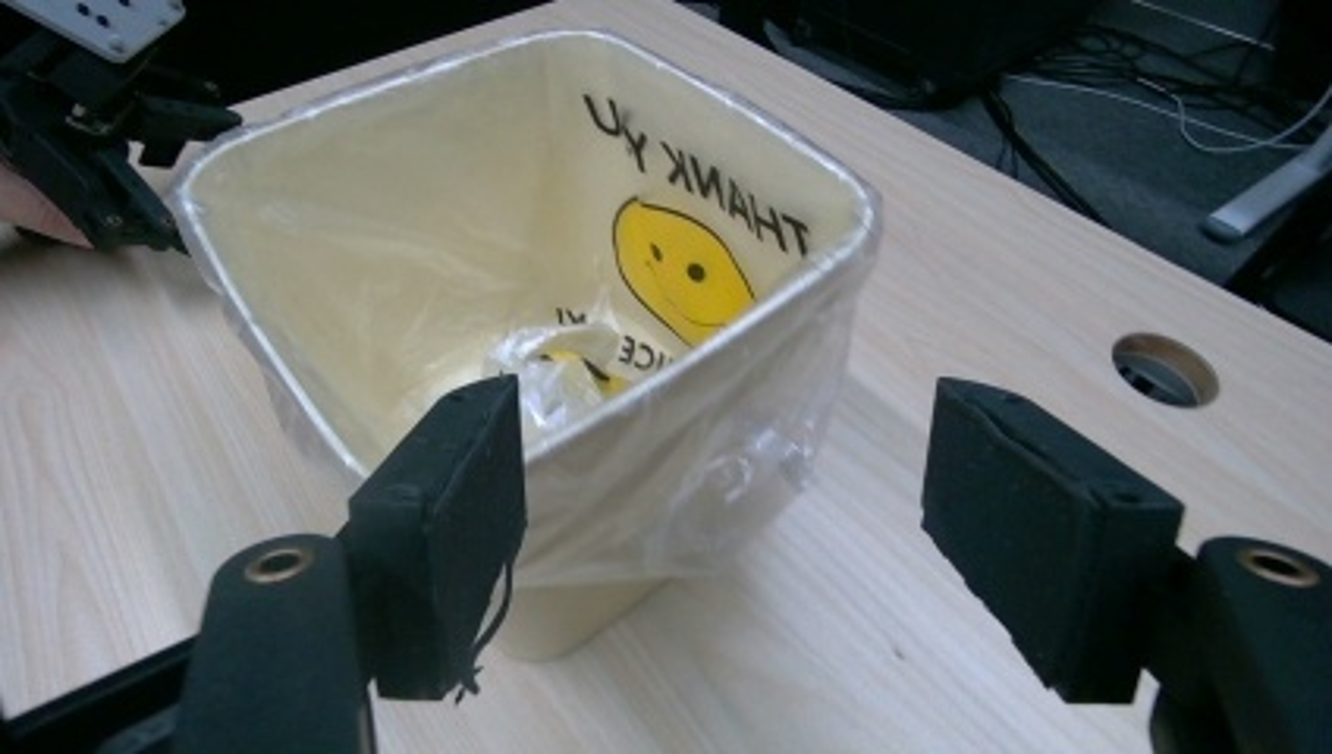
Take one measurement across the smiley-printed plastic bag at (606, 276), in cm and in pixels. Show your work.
Physical size: about 16.0 cm
Edges: (307, 446), (824, 154)
Size in pixels = sqrt((824 - 307)^2 + (446 - 154)^2) = 594 px
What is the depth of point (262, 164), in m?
0.216
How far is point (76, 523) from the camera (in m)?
0.284
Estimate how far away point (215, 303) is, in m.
0.367
